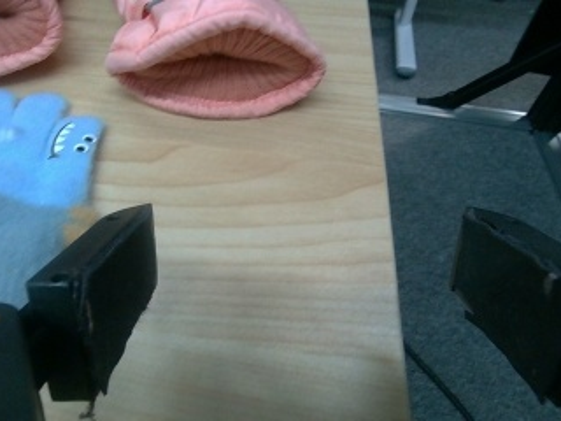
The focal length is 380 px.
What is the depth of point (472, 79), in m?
1.352
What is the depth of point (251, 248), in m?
0.138
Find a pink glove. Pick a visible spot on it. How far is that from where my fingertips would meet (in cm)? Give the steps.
Where the fingertips would meet: pixel (296, 232), depth: about 11.2 cm
Pink glove: pixel (216, 58), depth: about 18.1 cm
Ahead = object depth - fingertip depth = 18.1 - 11.2 = 6.9 cm
Right of the fingertips: about -3.2 cm
Down from the fingertips: about -7.8 cm
Total distance = sqrt(ahead^2 + right^2 + down^2) = sqrt(6.9^2 + (-3.2)^2 + (-7.8)^2) = 10.9 cm
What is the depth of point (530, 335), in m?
0.069
